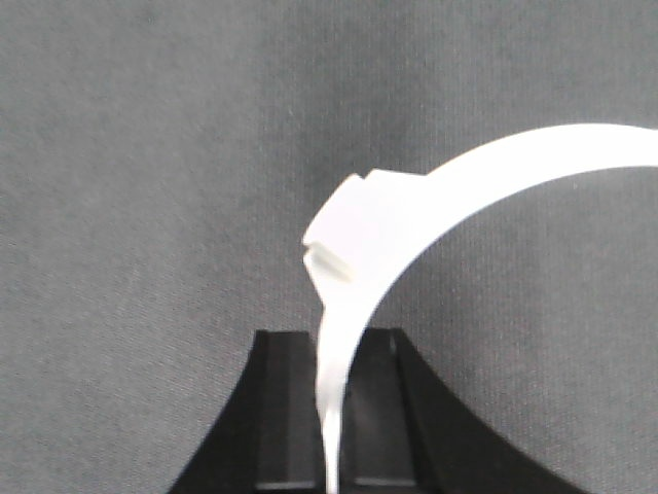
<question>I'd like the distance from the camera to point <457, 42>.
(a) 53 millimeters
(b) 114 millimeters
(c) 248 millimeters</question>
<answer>c</answer>
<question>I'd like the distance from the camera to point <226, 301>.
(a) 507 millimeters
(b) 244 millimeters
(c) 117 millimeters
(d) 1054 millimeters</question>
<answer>b</answer>
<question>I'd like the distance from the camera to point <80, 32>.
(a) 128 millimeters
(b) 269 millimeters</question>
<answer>b</answer>
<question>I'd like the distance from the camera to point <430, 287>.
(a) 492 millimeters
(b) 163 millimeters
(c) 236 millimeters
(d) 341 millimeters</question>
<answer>c</answer>
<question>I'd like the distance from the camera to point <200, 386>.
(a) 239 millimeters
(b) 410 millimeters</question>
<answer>a</answer>
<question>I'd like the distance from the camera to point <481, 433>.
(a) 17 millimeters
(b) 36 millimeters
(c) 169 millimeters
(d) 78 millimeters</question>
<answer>d</answer>
